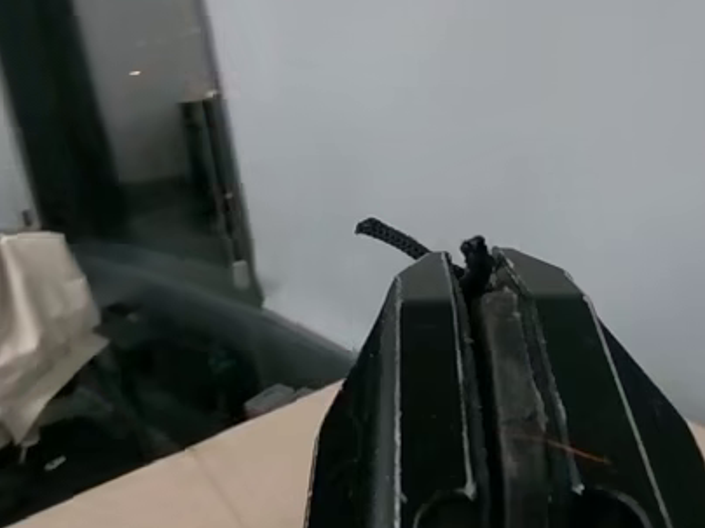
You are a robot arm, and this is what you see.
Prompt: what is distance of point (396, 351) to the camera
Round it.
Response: around 7 centimeters

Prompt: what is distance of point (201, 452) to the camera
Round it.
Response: around 74 centimeters

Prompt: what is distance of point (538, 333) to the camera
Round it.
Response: around 7 centimeters

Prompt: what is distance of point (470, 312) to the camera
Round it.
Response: around 8 centimeters

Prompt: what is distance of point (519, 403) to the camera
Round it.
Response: around 7 centimeters

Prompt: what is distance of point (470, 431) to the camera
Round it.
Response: around 6 centimeters

